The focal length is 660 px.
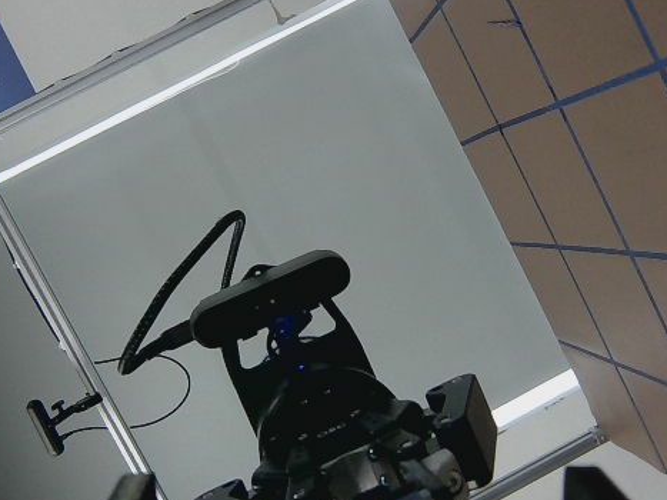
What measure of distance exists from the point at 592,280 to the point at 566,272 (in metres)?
0.08

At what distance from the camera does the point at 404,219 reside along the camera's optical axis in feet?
7.87

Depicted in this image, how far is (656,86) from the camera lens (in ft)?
2.37

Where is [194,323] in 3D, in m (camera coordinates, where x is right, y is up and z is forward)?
(-0.068, -0.036, 0.322)

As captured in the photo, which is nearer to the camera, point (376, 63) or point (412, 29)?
point (412, 29)

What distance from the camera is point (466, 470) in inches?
9.38

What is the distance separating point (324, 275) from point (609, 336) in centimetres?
97.7

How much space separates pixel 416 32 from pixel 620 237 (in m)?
0.58

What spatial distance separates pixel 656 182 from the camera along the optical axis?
32.01 inches

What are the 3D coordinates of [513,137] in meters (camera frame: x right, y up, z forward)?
(0.302, 0.189, 1.130)

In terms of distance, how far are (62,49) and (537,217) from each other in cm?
188.8

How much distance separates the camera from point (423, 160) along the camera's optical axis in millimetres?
2392

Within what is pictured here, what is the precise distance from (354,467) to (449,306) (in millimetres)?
2205

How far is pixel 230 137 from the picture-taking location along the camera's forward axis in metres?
2.35

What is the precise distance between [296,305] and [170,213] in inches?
82.14

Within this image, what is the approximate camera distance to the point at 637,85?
75.0 centimetres

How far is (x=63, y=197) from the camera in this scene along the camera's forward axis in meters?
2.31

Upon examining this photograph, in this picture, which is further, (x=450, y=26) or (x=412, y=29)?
(x=412, y=29)

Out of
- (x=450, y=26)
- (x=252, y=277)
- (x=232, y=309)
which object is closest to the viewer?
(x=232, y=309)

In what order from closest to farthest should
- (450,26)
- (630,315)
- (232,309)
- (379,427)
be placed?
(379,427) → (232,309) → (630,315) → (450,26)

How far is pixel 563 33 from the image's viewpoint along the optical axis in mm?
836

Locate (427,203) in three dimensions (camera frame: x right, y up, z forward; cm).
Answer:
(33.8, 16.7, 240.0)

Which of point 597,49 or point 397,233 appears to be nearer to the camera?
point 597,49
